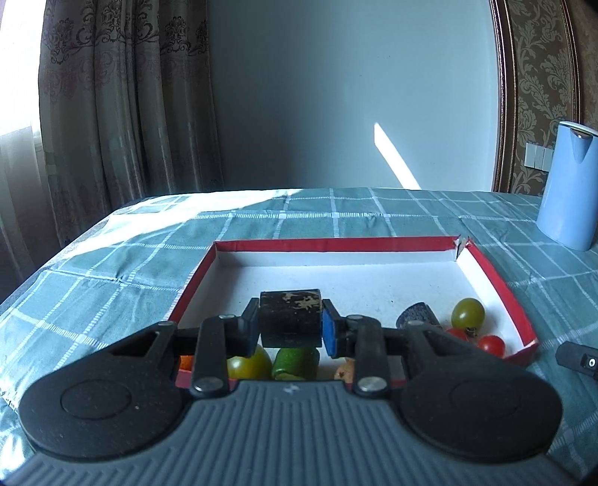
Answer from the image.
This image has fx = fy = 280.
In this picture, how far from the camera is the spot at 210,215? Roughly is fine.
About 49 cm.
What is the depth value of the spot at 227,37? Roughly is fine.
Depth: 102 cm.
Between the spot at 85,153 and the spot at 338,36, how far is it? Roughly is fine.
102 cm or so.
From where this photo was taken, how far away is the spot at 338,36? Roughly is fine.
Maybe 89 cm.
Camera distance of the spot at 431,178? Roughly is fine.
That's 100 cm.
Find the distance between the spot at 210,215 and the spot at 227,37. Roughly is fine.
Best guess: 103 cm.
i need the depth for the spot at 388,263
Roughly is fine.
About 33 cm from the camera.
